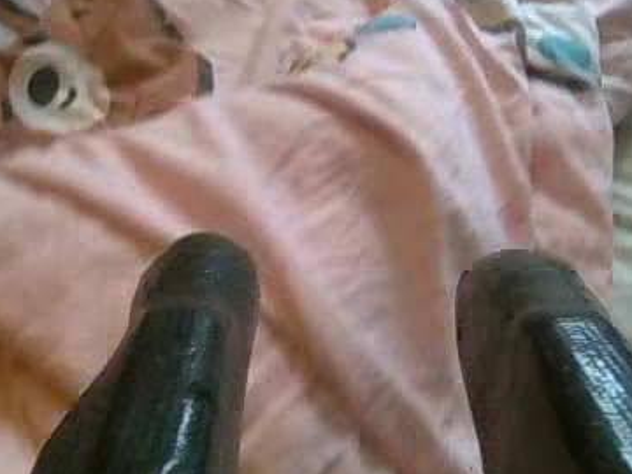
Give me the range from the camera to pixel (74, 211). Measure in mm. ~233 millimetres
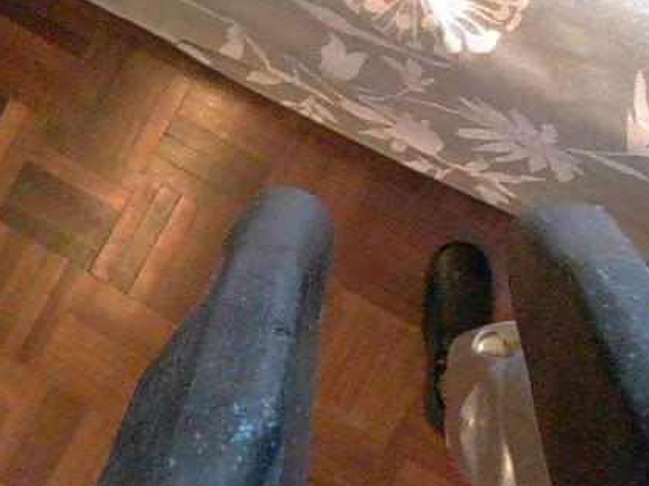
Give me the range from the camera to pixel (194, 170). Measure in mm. ~703 millimetres
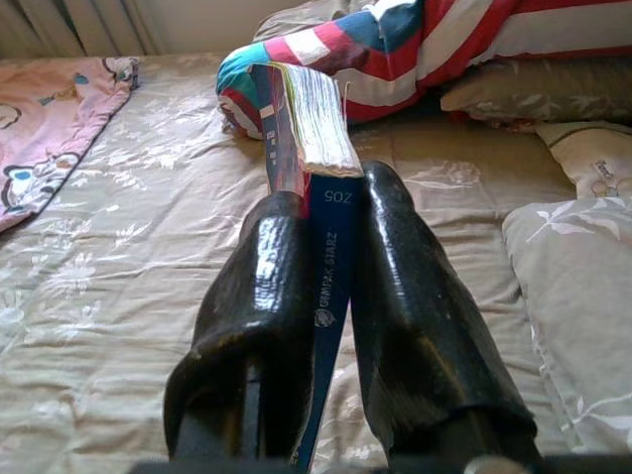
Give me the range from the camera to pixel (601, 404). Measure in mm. ~367 millimetres
